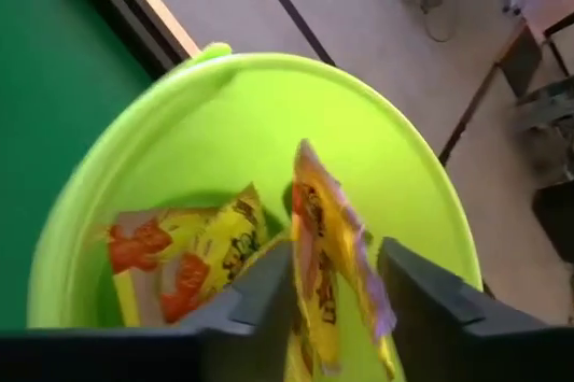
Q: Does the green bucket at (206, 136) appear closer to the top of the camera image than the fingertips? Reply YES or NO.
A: YES.
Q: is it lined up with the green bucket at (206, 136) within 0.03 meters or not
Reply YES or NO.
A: NO
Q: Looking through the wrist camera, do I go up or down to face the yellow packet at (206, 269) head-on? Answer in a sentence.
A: In the gripper's camera frame, the direction toward the yellow packet at (206, 269) is down.
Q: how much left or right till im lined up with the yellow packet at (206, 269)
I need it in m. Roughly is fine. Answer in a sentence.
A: To be in line with the yellow packet at (206, 269), the fingertips should slide 0.05 meters to the left.
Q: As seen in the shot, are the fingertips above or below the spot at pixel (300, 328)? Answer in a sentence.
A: In the shot, the fingertips are above the spot at pixel (300, 328).
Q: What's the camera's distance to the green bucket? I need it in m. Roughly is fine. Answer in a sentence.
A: The camera is separated from the green bucket by 0.14 meters.
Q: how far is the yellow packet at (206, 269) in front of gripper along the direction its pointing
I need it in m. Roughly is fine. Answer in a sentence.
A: Depth-wise, along the approach, the yellow packet at (206, 269) lies in front of the fingers by 0.04 meters.
